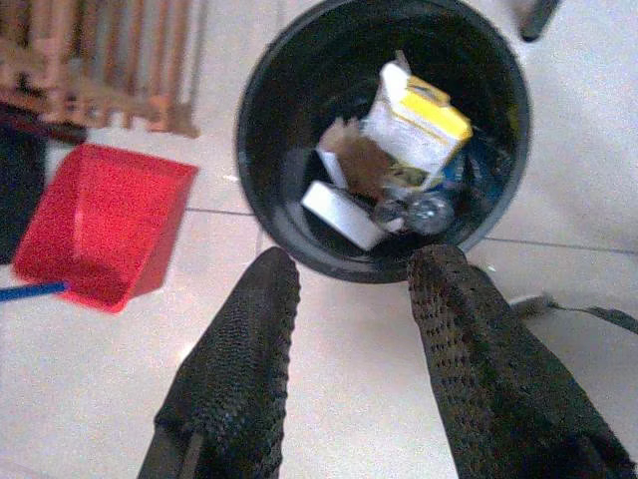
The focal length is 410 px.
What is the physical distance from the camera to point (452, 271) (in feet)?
0.266

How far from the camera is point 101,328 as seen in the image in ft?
2.442

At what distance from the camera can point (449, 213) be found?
44.4 centimetres

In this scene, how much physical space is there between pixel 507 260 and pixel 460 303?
523 mm

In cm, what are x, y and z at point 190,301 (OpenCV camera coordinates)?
(-21.8, 10.6, 69.3)

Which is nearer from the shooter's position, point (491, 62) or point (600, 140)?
point (491, 62)

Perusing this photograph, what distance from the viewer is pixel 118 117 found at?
72.7cm

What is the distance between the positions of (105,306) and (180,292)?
0.421ft

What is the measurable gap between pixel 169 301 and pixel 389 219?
0.435 m

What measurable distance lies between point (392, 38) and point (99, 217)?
1.910 feet

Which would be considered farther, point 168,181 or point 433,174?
point 168,181

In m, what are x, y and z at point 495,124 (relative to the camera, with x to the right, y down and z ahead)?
(0.184, -0.120, 0.414)

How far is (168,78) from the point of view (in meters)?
0.603

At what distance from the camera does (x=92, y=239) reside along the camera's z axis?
722mm

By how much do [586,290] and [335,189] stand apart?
1.152ft

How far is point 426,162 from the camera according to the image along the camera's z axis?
0.484 meters

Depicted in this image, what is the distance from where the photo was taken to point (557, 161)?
1.716 ft

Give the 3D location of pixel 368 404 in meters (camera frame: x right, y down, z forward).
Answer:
(0.074, 0.242, 0.593)

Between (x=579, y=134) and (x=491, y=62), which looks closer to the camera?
(x=491, y=62)

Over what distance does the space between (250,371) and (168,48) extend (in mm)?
680

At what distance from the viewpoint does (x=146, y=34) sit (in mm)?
658
